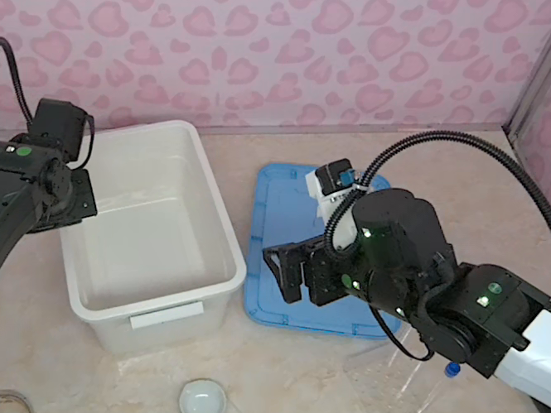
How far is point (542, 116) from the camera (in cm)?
119.4
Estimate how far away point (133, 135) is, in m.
0.995
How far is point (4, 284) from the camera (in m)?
1.024
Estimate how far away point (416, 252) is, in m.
0.528
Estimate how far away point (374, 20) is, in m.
1.079
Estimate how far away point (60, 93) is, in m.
1.195
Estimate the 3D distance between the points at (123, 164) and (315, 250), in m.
0.466
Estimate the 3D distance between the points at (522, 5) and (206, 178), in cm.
63.5
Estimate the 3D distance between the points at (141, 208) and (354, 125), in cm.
48.7
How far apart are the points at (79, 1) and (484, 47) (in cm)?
72.8
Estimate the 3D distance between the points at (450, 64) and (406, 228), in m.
0.741
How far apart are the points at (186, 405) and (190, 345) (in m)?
0.099
